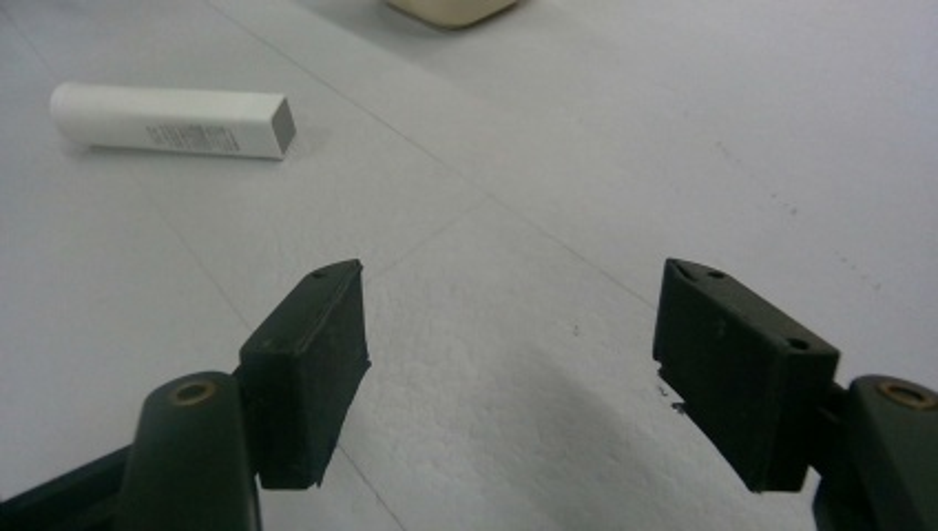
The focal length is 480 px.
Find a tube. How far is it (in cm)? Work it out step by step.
Location: (171, 122)
Endpoints: (49, 112), (296, 128)
Size in the image = √((296 - 49)² + (128 - 112)²) = 248 px
True size ≈ 9.2 cm
Depth = focal length · true size / size in the image = 480 · 9.2 / 248 = 17.8 cm
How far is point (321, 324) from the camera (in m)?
0.074
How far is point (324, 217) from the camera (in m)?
0.173
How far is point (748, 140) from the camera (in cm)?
19.6
